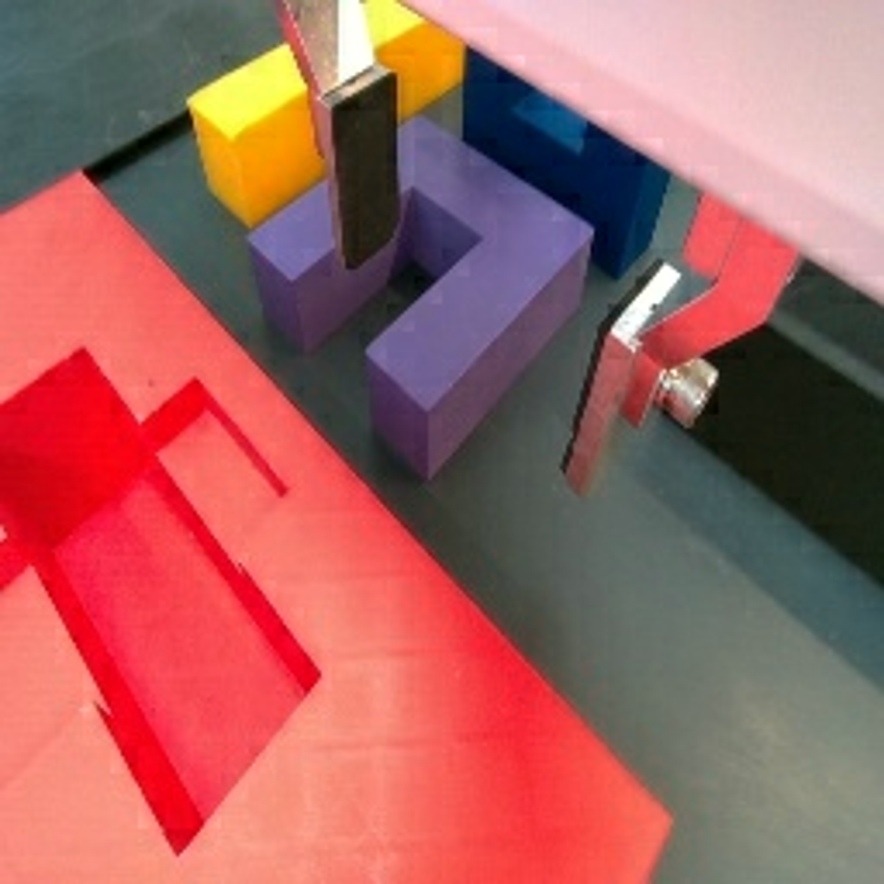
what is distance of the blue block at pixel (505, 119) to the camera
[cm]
25.4 centimeters.
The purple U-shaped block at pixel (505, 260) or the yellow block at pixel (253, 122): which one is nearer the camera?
The purple U-shaped block.
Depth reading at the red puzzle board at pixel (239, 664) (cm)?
15.5 centimeters.
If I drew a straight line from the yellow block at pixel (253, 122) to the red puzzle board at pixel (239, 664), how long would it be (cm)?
18.0 centimeters.
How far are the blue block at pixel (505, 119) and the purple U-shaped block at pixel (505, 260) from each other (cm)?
7.8 centimeters.
